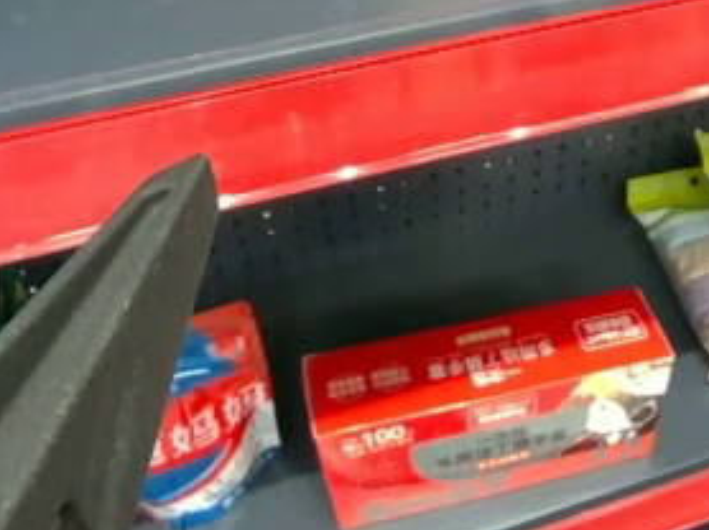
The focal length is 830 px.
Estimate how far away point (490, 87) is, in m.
0.290
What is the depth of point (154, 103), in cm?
25.8
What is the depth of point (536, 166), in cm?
75.8
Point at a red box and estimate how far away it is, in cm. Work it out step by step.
Position in the image: (475, 408)
Edges: (318, 444), (670, 371)
Size in the image = sqrt((670 - 318)^2 + (444 - 371)^2) = 359 px
True size ≈ 23.0 cm
Distance = focal length * true size / size in the image = 830 * 23.0 / 359 = 53.2 cm
